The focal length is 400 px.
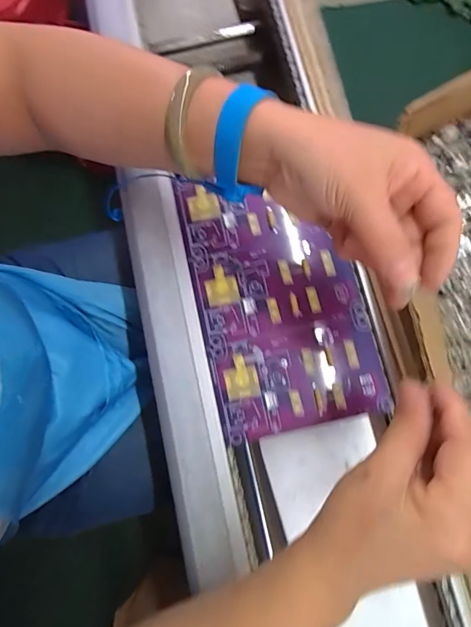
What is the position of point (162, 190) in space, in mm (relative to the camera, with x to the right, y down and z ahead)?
(-69, -116, 377)

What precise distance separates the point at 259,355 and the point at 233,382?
32mm

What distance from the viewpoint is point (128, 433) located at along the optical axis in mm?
502

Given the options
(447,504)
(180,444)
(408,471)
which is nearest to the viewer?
(447,504)

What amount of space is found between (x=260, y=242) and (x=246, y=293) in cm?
5.0

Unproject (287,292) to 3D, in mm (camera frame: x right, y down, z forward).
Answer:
(47, -19, 359)

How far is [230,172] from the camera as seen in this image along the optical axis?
26.0cm

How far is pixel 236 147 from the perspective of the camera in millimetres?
250

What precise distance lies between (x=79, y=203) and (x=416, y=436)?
1277 mm

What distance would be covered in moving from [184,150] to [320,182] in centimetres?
9.9

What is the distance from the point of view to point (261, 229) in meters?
0.374

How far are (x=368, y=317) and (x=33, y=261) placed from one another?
43.5cm

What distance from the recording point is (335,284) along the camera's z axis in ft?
1.177

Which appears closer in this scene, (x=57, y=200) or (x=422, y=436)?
(x=422, y=436)

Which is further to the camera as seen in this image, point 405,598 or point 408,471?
point 405,598

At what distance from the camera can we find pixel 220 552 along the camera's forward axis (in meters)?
0.307

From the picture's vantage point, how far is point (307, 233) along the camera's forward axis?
37.4 cm

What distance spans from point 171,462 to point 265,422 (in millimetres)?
83

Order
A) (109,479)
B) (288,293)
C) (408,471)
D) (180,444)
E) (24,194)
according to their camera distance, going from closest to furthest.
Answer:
(408,471), (180,444), (288,293), (109,479), (24,194)

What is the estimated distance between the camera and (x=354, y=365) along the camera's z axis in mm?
345

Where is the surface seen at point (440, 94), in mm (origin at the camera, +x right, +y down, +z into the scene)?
(156, -167, 303)

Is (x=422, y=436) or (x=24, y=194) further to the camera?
(x=24, y=194)

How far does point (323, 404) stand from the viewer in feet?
1.112
